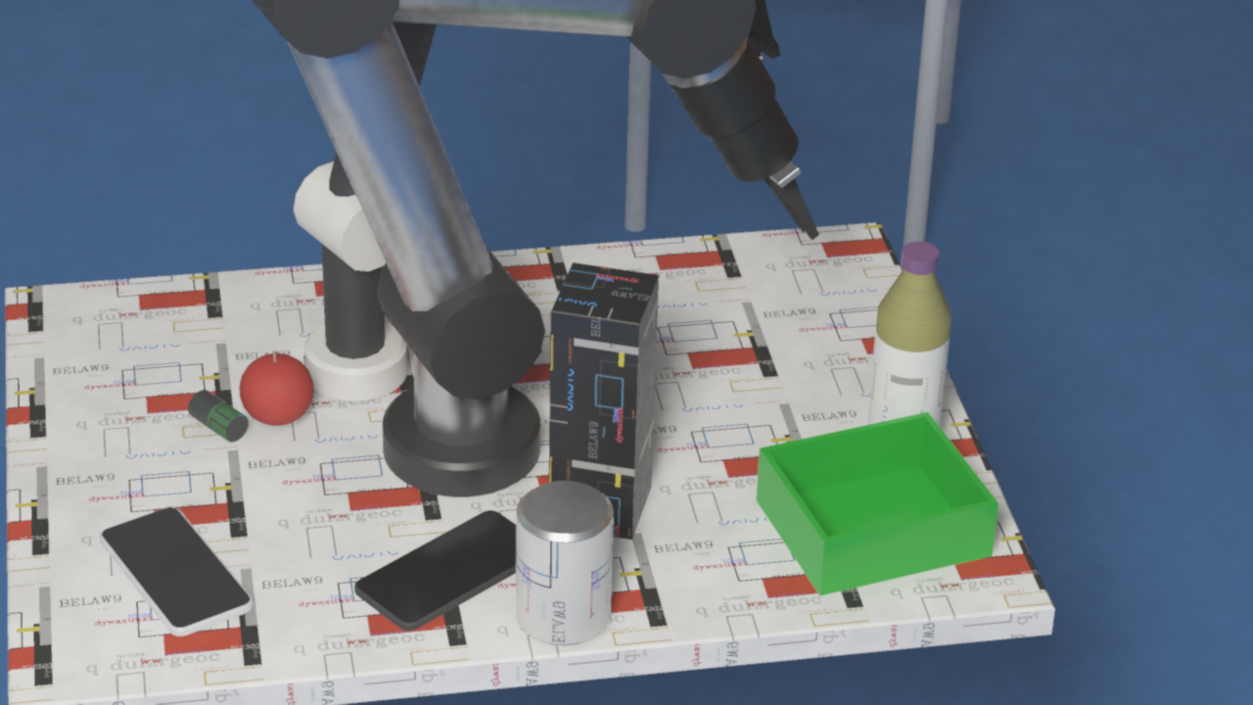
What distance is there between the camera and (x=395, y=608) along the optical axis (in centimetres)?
231.9

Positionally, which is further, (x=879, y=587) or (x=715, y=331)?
(x=715, y=331)

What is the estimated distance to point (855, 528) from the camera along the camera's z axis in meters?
2.423

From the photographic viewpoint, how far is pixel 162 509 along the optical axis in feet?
7.917

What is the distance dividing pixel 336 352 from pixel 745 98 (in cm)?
42.4

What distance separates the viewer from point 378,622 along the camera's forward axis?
7.603 feet

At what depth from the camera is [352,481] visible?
2463mm

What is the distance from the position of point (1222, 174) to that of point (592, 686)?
1.417 m

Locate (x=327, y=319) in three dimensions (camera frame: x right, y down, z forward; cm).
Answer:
(-25.5, -2.8, 253.8)

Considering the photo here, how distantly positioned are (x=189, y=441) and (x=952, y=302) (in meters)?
1.641

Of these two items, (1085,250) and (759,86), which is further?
(1085,250)

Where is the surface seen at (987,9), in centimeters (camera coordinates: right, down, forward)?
(55.7, -53.0, 459.3)

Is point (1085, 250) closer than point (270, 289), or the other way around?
point (270, 289)

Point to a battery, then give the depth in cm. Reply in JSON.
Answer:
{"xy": [218, 415], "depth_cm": 249.4}

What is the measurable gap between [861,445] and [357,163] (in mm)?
495

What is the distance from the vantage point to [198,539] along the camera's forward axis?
2.383m

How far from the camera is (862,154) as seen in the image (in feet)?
13.884

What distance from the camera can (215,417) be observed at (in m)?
2.495

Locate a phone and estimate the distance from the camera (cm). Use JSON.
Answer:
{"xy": [175, 571], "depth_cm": 234.9}
